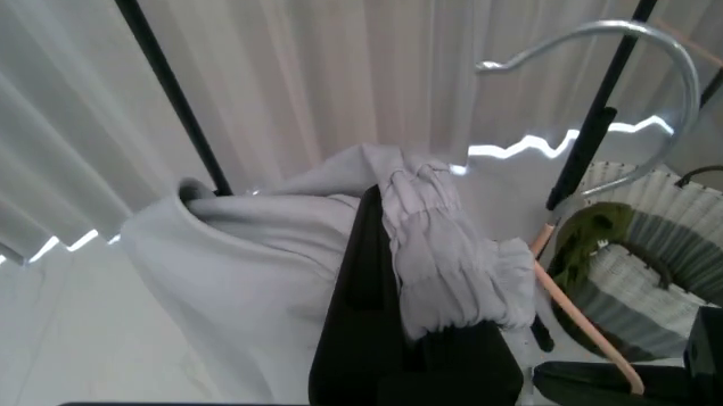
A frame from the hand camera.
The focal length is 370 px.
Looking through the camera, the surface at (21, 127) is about 1.1 m away.
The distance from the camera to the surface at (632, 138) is 1.7 m.
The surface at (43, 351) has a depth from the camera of 1.3 m.
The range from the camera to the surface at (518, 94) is 1.4 m.
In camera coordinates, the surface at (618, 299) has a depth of 0.9 m.
